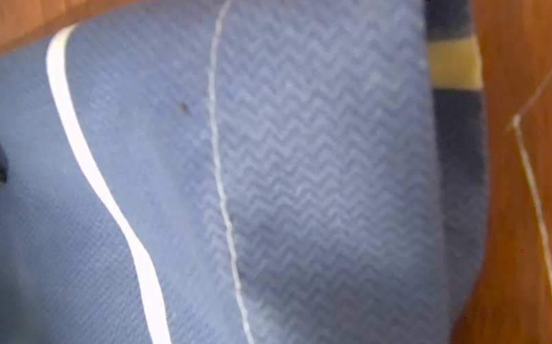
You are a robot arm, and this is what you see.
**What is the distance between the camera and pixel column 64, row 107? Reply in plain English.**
It's 11.4 centimeters away.

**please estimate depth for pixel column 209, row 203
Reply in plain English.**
It's 8.6 centimeters away.

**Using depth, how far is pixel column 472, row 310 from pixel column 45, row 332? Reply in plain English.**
About 12.1 centimeters apart.

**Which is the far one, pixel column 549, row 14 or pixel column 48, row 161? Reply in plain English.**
Pixel column 48, row 161 is further.

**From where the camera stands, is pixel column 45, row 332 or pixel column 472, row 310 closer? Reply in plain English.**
Pretty sure it's pixel column 472, row 310.

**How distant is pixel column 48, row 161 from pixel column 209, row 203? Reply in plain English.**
I'd say 6.2 centimeters.

